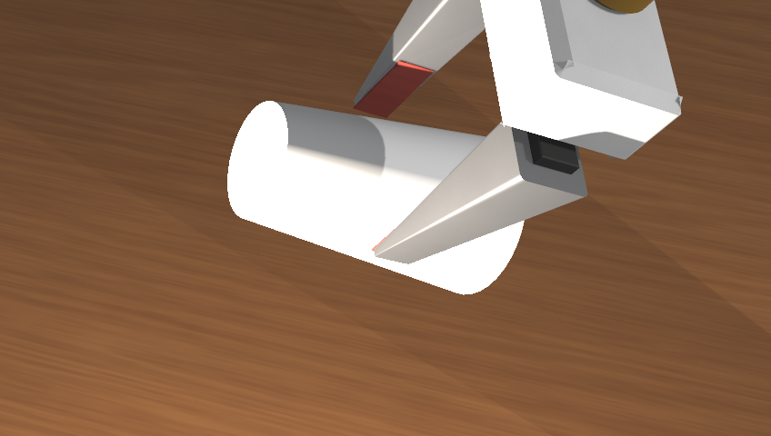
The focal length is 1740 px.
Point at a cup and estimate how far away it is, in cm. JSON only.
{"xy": [356, 186], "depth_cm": 71.7}
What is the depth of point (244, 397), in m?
1.173
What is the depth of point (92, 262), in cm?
128.1
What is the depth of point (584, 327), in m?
1.217
